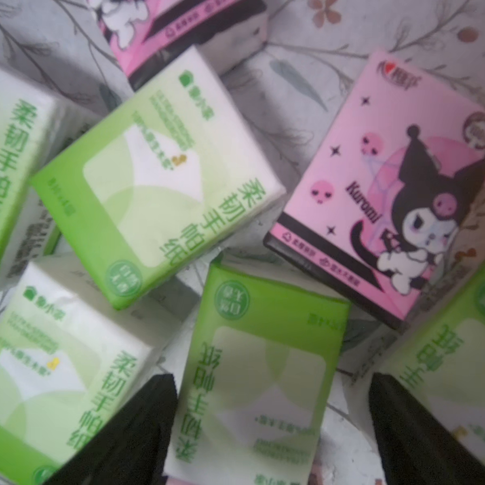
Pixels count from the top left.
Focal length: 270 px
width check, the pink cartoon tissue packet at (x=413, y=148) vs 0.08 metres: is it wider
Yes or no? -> No
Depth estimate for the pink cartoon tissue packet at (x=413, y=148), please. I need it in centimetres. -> 8.6 centimetres
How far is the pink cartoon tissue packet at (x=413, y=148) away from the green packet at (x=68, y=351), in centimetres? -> 13.2 centimetres
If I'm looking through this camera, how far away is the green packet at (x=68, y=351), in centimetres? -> 9.5 centimetres
